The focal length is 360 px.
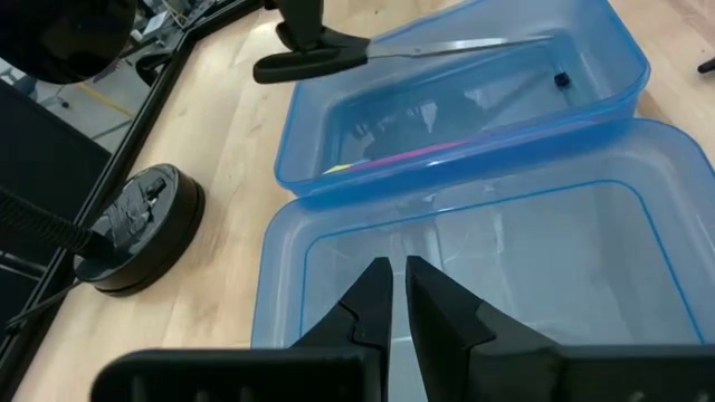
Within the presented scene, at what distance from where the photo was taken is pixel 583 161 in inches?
7.91

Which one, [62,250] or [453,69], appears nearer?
[453,69]

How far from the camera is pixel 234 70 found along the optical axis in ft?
1.601

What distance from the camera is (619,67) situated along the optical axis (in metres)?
0.201

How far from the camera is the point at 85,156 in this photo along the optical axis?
2.163m

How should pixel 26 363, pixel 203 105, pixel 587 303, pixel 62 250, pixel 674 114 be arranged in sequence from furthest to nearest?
pixel 203 105 → pixel 62 250 → pixel 26 363 → pixel 674 114 → pixel 587 303

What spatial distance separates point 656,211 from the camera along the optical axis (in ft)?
0.567

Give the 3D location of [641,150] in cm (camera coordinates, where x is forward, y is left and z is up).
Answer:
(19.1, -15.0, 3.0)

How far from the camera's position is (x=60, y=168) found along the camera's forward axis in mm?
2002

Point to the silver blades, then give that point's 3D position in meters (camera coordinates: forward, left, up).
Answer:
(480, 47), at (0.275, -0.092, 0.121)

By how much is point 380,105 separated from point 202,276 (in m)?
0.203

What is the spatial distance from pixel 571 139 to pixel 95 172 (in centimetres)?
265.2

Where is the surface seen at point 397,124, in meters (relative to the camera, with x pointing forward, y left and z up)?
(0.286, -0.029, 0.064)

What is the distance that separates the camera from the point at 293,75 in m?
0.245

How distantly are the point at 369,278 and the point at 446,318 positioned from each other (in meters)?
0.024

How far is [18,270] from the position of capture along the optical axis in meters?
1.664

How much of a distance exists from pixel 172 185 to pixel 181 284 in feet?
0.300

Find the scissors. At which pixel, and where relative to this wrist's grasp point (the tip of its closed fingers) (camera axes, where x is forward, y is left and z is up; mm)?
[448, 47], offset (167, -58, 141)

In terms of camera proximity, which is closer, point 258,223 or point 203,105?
point 258,223
